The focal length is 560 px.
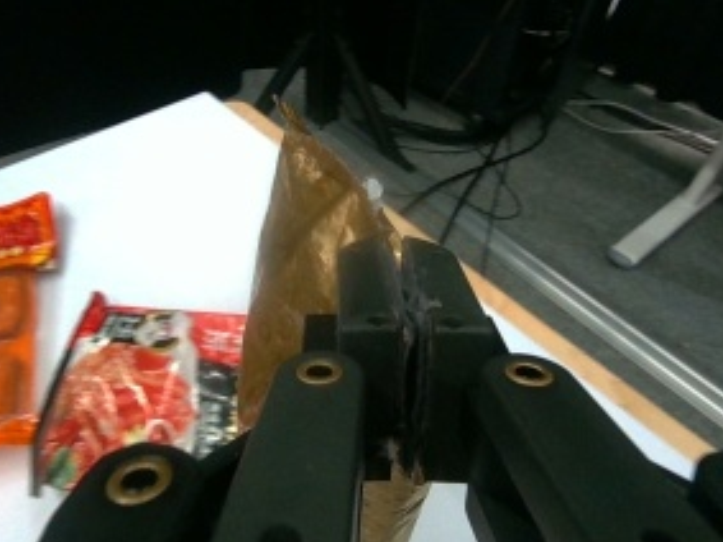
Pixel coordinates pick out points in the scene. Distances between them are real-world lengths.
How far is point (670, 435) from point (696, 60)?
6.168ft

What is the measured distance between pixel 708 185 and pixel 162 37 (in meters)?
1.484

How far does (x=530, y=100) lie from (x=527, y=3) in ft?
1.159

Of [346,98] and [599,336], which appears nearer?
[599,336]

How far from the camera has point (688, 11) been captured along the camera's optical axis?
180.8 cm

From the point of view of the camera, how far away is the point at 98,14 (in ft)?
3.866

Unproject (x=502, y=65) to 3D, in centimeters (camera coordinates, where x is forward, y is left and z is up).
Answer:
(155.6, -39.1, 57.5)

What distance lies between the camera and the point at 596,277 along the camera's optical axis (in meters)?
1.425

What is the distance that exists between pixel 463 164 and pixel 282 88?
0.585 metres

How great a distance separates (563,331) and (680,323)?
11.51 inches

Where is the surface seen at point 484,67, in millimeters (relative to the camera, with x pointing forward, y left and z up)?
(1580, -347, 577)

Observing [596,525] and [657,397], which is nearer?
[596,525]

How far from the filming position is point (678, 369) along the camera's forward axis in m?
1.258

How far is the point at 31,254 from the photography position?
46.9cm

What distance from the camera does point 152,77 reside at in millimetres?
1368

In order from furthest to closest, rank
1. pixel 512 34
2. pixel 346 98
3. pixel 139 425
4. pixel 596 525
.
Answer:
pixel 346 98
pixel 512 34
pixel 139 425
pixel 596 525

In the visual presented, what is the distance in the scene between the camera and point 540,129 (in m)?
1.834

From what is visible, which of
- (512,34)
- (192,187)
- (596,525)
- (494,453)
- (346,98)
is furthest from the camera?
(346,98)

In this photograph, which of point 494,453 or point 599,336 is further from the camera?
point 599,336

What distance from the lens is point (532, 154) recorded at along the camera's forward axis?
5.755 ft

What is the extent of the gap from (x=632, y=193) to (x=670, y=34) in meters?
0.652

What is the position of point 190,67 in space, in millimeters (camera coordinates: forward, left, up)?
(1433, 452, 536)

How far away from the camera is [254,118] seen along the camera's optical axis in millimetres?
685
